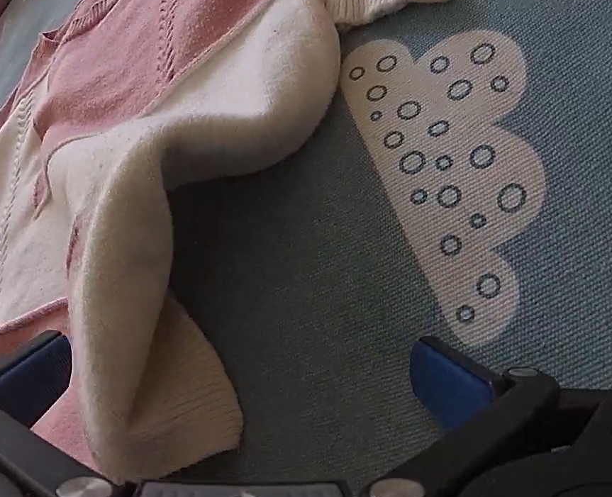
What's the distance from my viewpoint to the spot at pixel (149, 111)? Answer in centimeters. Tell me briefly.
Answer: Depth: 26.6 cm.
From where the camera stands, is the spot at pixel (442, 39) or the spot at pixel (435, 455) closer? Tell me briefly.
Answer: the spot at pixel (435, 455)
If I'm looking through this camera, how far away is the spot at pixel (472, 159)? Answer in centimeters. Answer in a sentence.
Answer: The depth is 15.4 cm.
